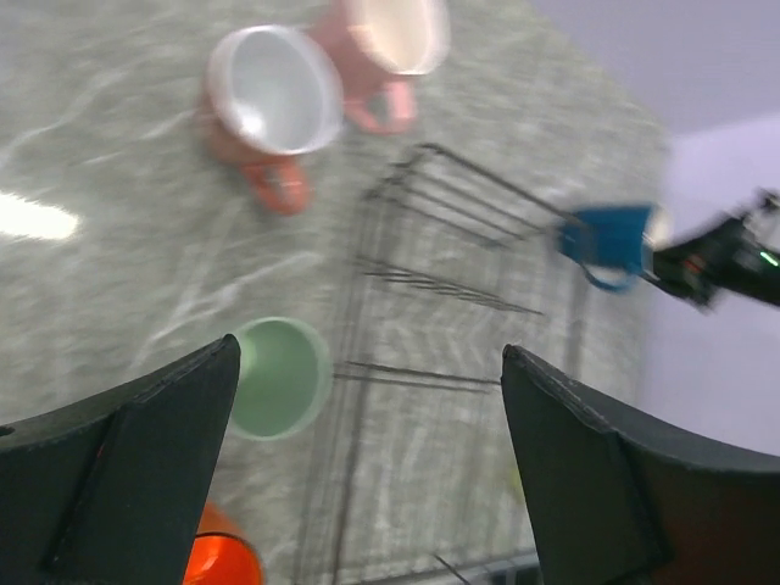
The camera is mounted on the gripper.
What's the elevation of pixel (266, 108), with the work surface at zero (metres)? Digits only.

0.036

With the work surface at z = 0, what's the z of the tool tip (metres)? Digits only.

0.267

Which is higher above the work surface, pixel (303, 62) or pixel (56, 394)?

pixel (303, 62)

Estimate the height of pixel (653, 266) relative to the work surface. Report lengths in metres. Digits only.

0.133

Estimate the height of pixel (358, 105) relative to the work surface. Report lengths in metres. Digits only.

0.043

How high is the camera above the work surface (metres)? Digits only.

0.390

